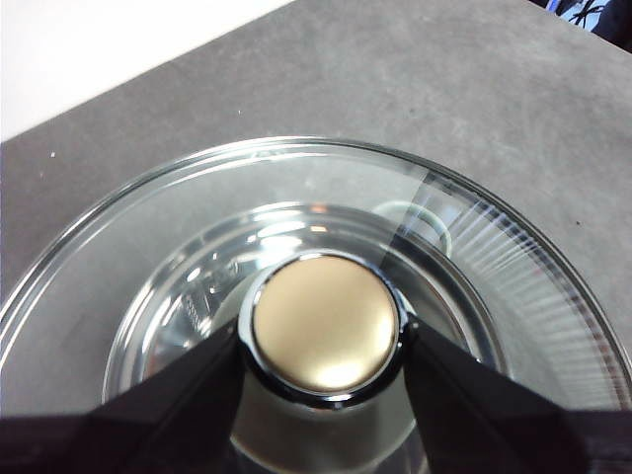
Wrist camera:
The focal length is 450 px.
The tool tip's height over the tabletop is twenty-eight centimetres.
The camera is forty centimetres above the tabletop.
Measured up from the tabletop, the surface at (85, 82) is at two centimetres.
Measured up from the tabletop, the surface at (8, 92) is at six centimetres.
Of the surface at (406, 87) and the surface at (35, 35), the surface at (406, 87) is lower.
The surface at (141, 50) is three centimetres above the tabletop.
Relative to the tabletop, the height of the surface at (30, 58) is eight centimetres.
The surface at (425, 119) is zero centimetres above the tabletop.
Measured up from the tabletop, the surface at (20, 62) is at eight centimetres.
